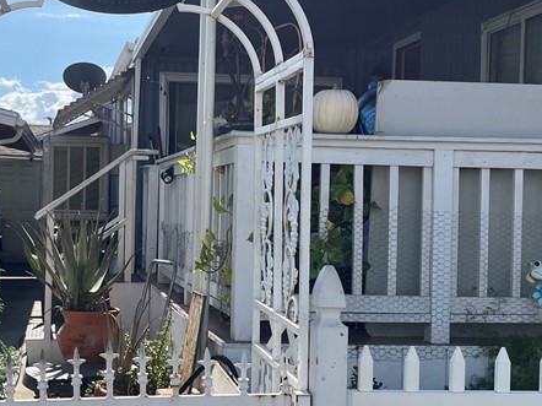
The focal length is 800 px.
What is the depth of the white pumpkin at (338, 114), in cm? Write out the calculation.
Edges: (312, 111), (358, 111)
Physical size ≈ 26.0 cm
Size in pixels = 358 - 312 = 46 px
Distance from the camera = focal length × physical size / size in pixels = 800 × 26.0 / 46 = 452.2 cm
